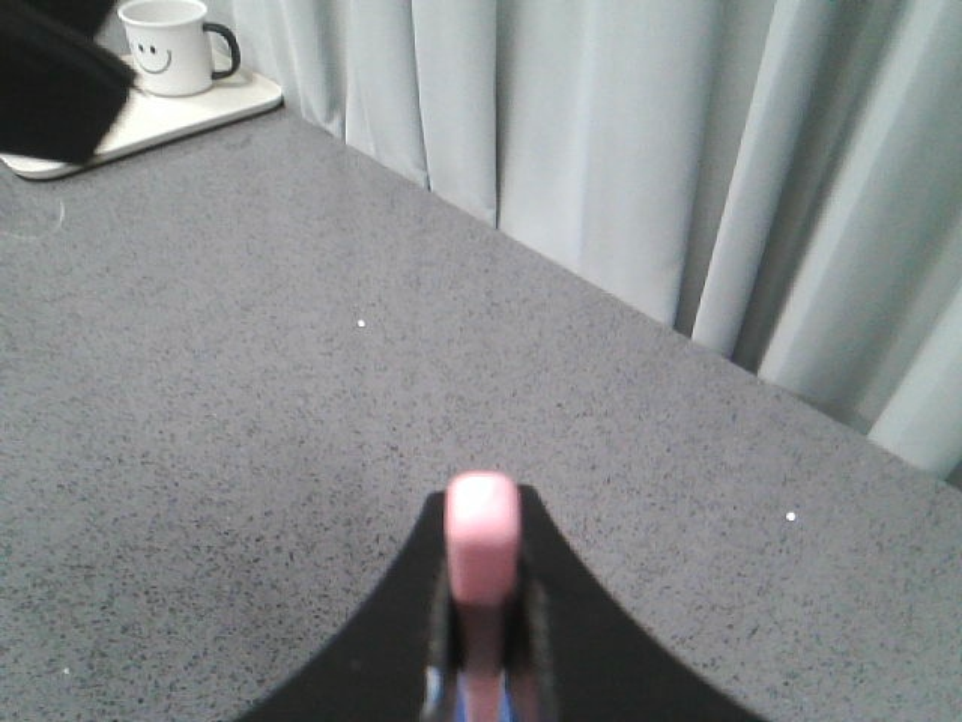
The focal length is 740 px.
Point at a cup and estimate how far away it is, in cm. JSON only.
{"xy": [166, 30], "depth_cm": 81.9}
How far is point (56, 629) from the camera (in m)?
0.396
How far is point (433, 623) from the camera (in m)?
0.077
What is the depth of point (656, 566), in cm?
43.8
